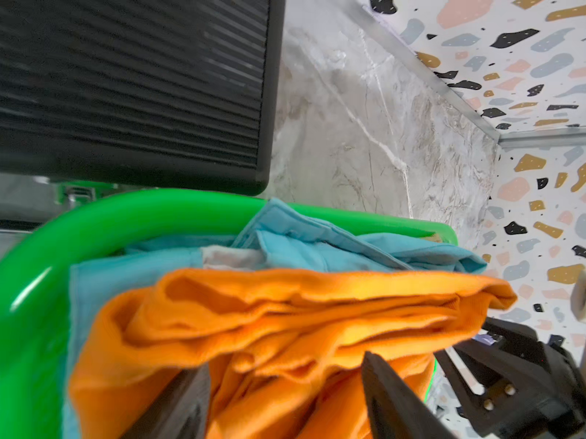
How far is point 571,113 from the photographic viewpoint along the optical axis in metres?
0.490

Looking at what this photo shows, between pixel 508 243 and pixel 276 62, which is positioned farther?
pixel 508 243

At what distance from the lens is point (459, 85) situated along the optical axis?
41.5 centimetres

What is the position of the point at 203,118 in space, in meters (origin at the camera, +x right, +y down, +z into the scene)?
(-0.045, -0.047, 0.121)

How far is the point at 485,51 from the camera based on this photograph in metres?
0.338

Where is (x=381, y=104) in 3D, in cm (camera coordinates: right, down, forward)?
(10.5, -12.8, 29.8)

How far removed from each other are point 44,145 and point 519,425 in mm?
309

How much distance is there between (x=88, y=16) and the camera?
0.090m

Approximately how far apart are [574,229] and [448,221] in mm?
317

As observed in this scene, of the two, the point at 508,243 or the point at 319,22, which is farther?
the point at 508,243

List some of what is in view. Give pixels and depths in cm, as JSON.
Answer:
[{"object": "basket", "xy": [15, 274], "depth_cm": 7.1}]

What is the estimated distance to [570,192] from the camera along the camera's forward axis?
552 mm

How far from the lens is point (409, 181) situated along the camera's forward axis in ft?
1.217

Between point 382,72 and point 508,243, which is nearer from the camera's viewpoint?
point 382,72

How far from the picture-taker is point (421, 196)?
40.3 cm

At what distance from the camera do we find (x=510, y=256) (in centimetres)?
63.3

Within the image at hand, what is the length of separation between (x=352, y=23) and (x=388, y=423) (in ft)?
0.980

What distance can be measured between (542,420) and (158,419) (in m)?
0.243
